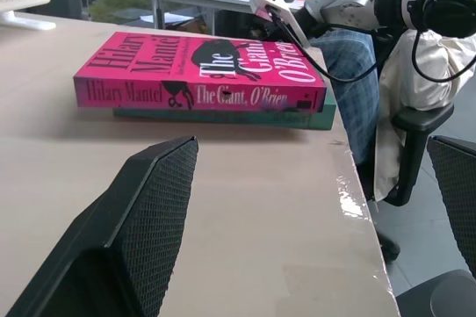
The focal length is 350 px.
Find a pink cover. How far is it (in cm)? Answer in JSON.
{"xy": [139, 70], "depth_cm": 34.9}
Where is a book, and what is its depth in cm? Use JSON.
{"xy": [320, 120], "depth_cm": 40.2}
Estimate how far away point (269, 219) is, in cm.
26.1
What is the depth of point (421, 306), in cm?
38.9
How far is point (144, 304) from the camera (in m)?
0.066
